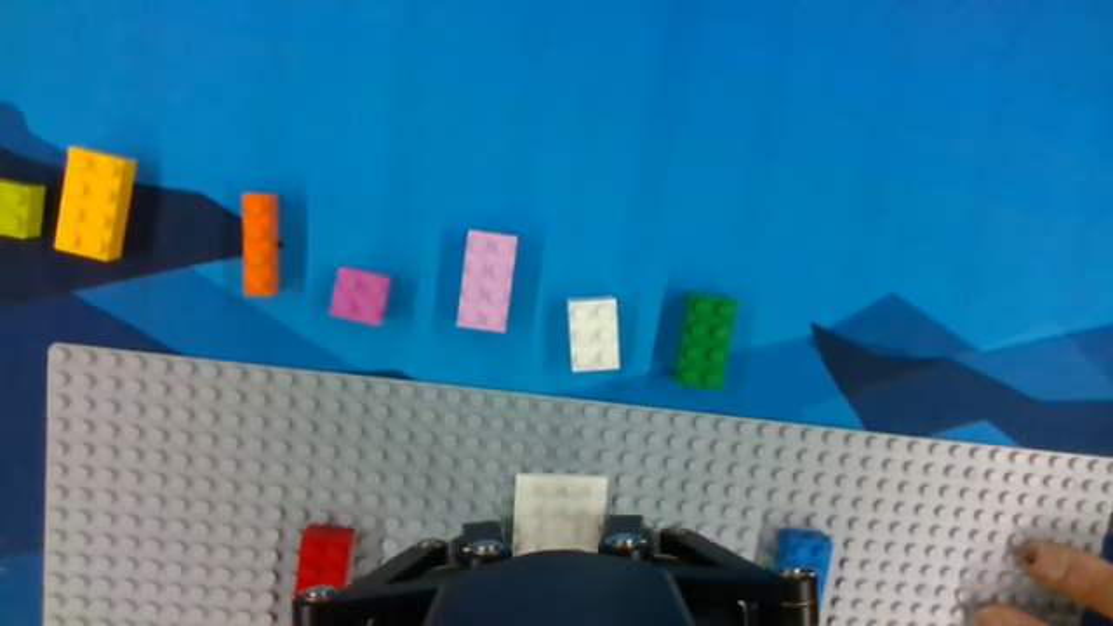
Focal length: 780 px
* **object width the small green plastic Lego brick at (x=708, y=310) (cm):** 1.7
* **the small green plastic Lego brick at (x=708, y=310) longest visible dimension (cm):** 3.1
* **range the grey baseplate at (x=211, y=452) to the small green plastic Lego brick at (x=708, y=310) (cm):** 17.4
